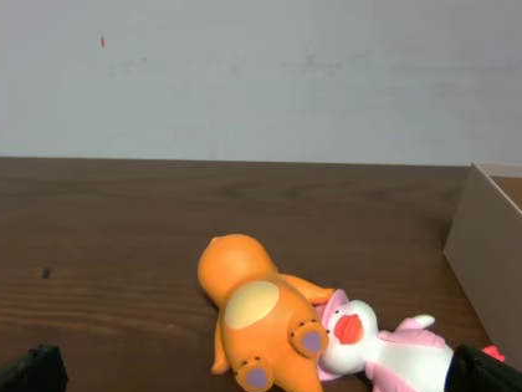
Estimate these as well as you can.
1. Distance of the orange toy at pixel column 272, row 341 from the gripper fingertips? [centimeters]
15.5 cm.
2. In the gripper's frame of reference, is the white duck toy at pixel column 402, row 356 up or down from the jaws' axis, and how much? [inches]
Down 4.6 in.
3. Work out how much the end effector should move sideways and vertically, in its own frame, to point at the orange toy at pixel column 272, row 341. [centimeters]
Right 1.4 cm, down 10.0 cm.
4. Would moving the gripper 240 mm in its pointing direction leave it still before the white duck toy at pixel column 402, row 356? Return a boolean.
False
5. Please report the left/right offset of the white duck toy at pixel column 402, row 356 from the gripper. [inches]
Right 3.9 in.
